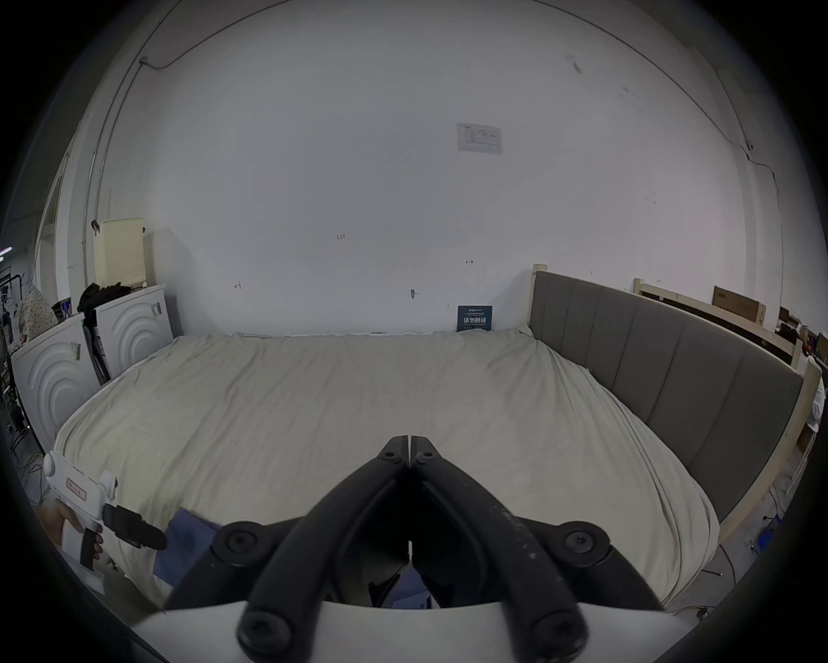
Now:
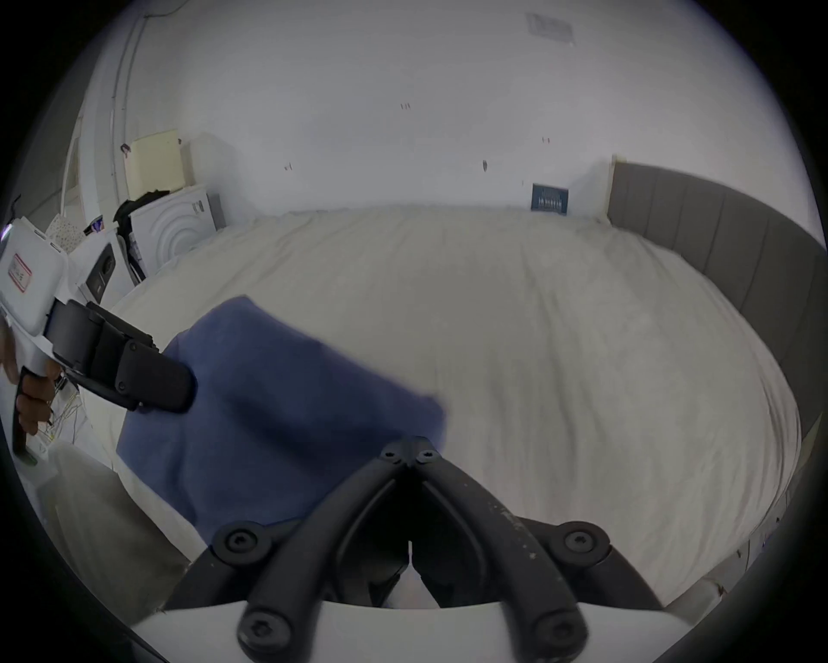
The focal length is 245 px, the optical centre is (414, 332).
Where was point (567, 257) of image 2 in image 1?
[463, 418]
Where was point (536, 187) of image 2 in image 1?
[461, 308]
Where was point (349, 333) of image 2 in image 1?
[284, 514]
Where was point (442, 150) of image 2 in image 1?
[373, 280]
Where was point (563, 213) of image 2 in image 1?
[487, 328]
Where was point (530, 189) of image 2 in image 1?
[456, 311]
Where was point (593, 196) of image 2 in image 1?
[516, 306]
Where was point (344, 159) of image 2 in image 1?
[286, 285]
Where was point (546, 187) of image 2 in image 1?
[471, 307]
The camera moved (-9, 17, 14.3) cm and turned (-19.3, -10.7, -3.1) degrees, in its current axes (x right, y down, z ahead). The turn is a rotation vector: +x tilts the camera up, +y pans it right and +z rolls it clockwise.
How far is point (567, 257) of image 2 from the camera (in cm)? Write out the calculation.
Match in image 1: (463, 418)
Lens distortion: too large to triangulate
Depth by eye ≈ 41.0 cm
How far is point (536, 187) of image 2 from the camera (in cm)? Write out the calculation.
Match in image 1: (461, 308)
Lens distortion: too large to triangulate
Depth by eye ≈ 88.9 cm
